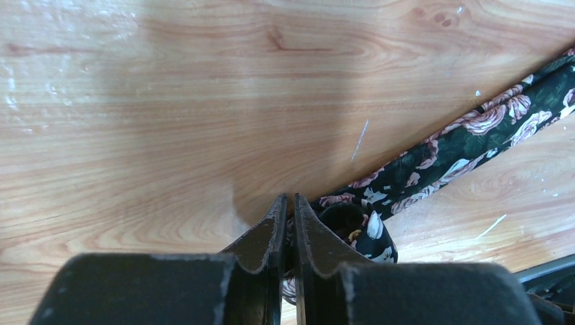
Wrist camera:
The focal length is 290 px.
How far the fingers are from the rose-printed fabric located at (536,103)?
Close to 142mm.
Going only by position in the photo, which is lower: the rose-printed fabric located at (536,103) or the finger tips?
In the photo, the finger tips appear lower than the rose-printed fabric located at (536,103).
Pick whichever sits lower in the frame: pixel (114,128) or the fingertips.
In the frame, the fingertips appear lower than pixel (114,128).
